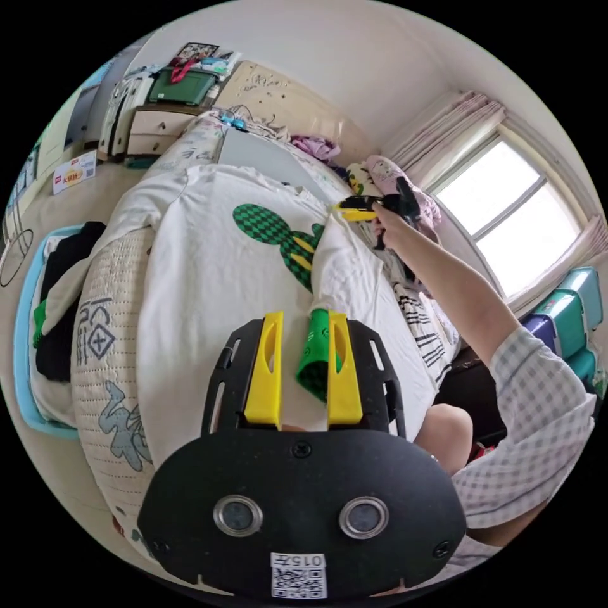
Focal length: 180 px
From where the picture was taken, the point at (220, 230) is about 247 millimetres away.
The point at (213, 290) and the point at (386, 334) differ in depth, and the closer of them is the point at (213, 290).
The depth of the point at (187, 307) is 167 millimetres.
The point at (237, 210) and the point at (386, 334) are 404 millimetres apart.
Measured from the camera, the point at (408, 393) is 317 millimetres away.
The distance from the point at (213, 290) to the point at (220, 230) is 118 millimetres.
